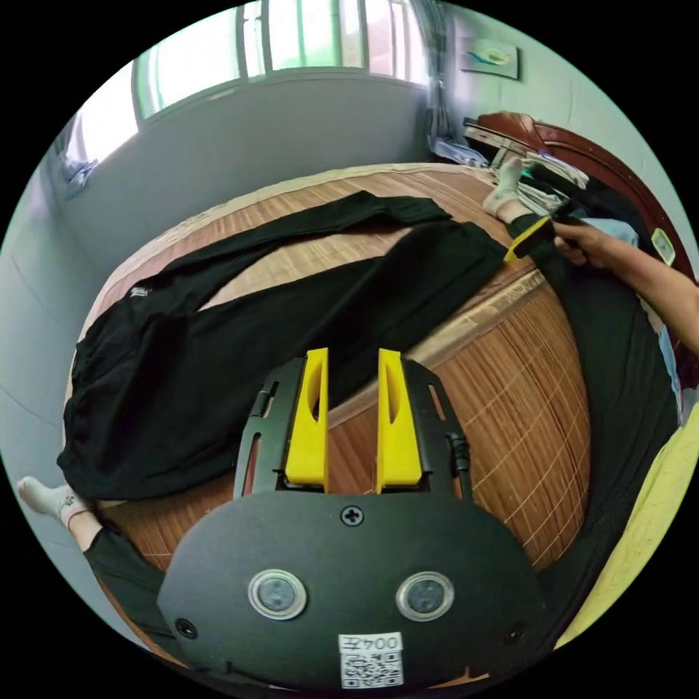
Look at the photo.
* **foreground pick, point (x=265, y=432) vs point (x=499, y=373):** Point (x=265, y=432).
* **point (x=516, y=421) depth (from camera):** 0.20 m.
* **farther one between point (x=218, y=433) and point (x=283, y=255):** Point (x=283, y=255).
